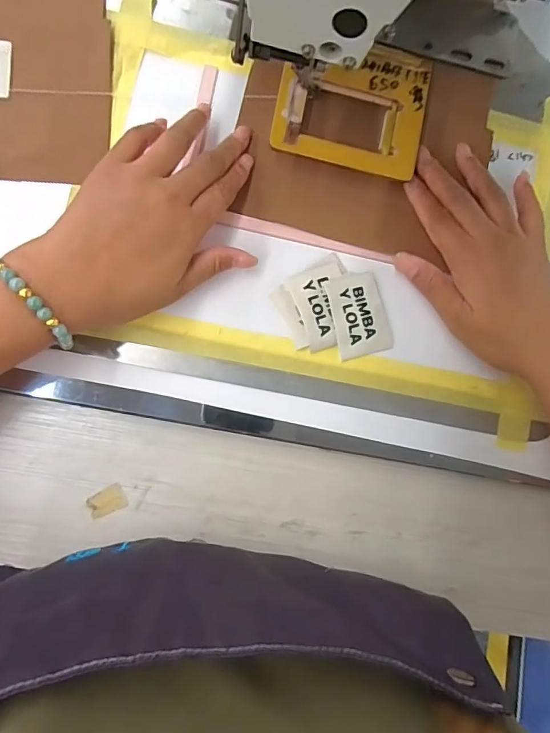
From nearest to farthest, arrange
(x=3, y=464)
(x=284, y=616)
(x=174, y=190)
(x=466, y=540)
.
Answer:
(x=284, y=616) → (x=174, y=190) → (x=3, y=464) → (x=466, y=540)

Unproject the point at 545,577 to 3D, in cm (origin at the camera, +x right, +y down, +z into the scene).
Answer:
(20.7, 16.1, 34.9)

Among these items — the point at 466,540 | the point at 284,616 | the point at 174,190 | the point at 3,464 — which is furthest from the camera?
the point at 466,540

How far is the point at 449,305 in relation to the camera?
1.016 ft

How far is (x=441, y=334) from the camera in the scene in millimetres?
340

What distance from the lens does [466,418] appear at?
340 mm

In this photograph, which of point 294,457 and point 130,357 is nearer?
point 130,357

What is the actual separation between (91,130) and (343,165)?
180mm

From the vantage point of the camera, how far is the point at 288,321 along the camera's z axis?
0.324 metres

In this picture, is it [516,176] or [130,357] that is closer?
[130,357]

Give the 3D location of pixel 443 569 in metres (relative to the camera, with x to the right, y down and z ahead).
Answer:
(0.126, 0.152, 0.343)

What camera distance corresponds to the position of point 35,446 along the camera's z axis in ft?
1.040

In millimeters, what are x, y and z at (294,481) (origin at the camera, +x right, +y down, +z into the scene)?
(14, 85, 335)

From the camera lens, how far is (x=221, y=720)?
0.602 feet

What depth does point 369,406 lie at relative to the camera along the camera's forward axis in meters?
0.334

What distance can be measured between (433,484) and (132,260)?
267 millimetres

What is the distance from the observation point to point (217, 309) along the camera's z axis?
0.321m

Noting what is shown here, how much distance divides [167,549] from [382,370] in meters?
0.185

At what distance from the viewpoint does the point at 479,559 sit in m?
0.345

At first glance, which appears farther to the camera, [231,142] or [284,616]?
[231,142]

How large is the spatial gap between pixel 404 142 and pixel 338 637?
1.039 feet

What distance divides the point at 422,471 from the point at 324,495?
0.256 feet

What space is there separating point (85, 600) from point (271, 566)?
3.88 inches
